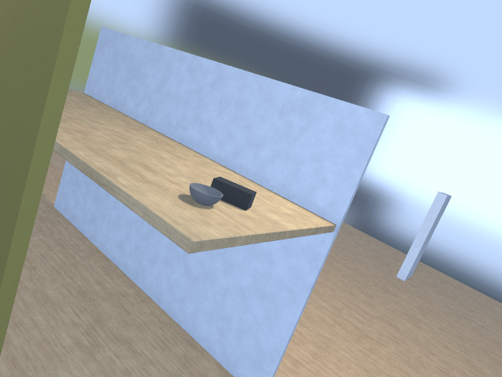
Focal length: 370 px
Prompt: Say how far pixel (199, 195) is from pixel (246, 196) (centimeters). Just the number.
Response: 17

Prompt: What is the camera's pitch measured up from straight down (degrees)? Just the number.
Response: 78

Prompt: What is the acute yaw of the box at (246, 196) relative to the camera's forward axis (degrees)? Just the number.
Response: 80

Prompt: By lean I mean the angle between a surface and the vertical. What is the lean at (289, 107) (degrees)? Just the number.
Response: 0

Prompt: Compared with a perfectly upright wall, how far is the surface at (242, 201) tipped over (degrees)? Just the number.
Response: 0

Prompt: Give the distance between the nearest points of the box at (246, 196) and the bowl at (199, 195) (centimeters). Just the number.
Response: 5

